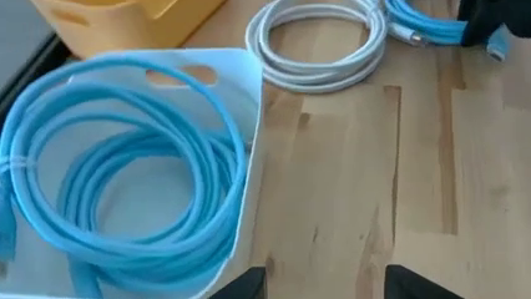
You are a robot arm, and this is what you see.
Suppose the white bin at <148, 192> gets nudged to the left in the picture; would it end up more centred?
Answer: no
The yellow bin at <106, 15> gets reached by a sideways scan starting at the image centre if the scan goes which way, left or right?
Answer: left
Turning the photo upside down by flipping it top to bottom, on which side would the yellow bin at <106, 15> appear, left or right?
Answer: left
